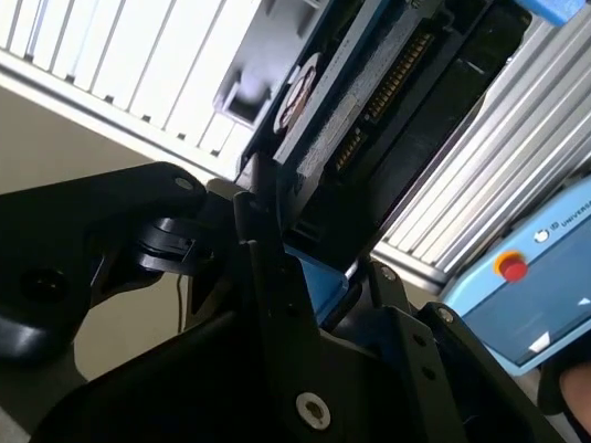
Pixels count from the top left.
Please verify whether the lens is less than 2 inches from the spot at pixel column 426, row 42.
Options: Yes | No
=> No
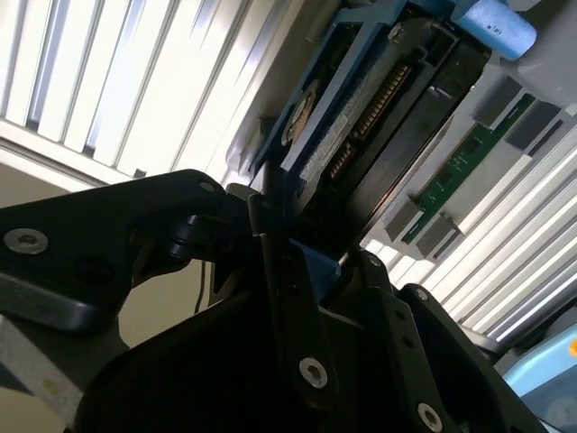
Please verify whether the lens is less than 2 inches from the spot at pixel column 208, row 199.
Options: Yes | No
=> No
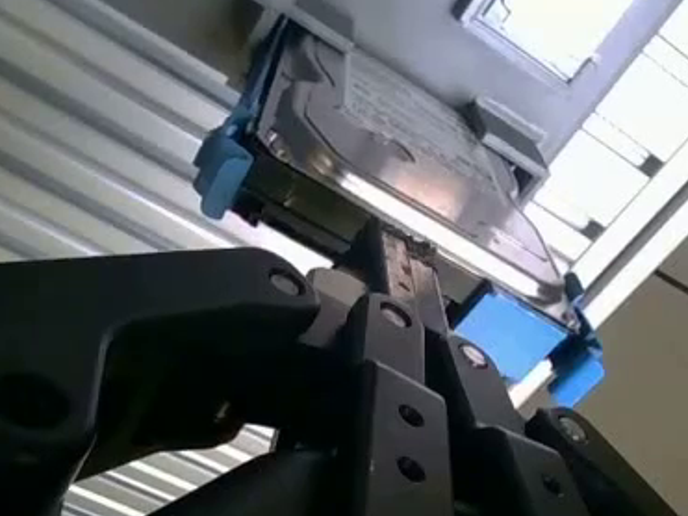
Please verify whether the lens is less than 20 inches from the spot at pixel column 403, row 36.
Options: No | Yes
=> Yes
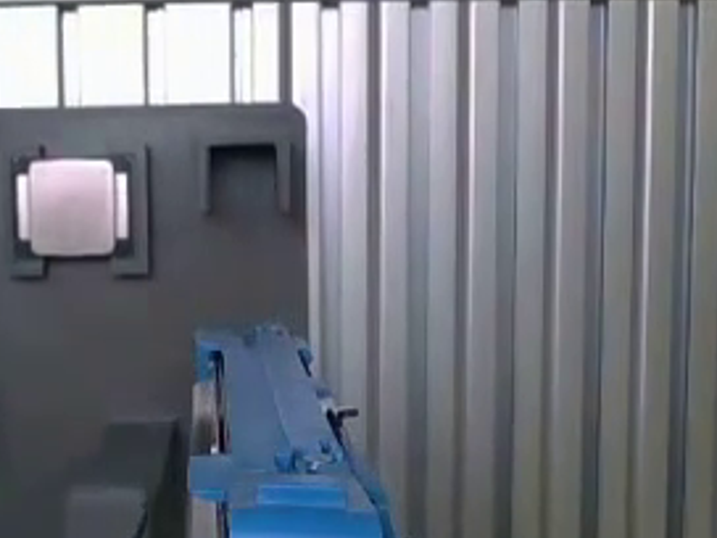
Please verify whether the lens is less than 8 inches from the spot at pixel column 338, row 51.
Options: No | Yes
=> No
